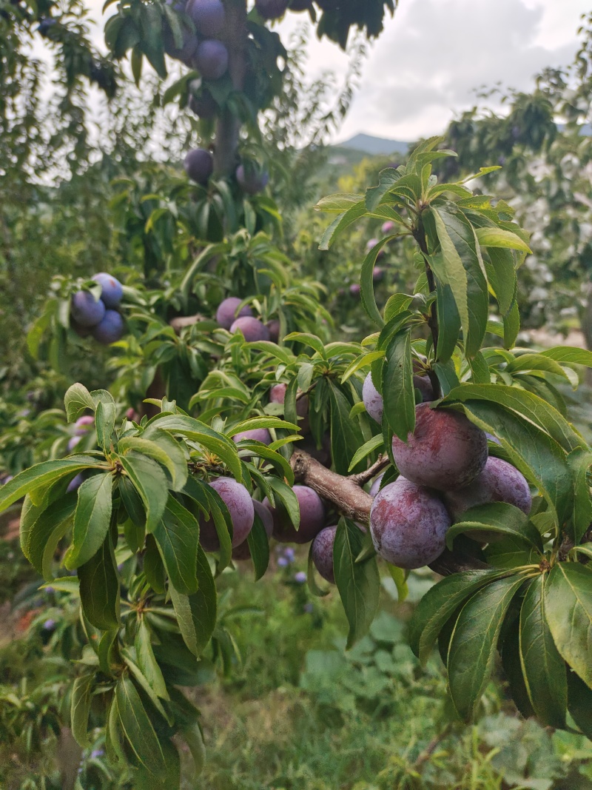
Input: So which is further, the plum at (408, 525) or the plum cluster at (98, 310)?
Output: plum cluster
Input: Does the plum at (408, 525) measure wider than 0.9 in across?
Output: yes
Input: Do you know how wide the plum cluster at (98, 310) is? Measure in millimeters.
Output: 66
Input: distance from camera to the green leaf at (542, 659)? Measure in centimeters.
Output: 29.9
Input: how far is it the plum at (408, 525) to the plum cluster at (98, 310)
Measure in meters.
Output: 0.561
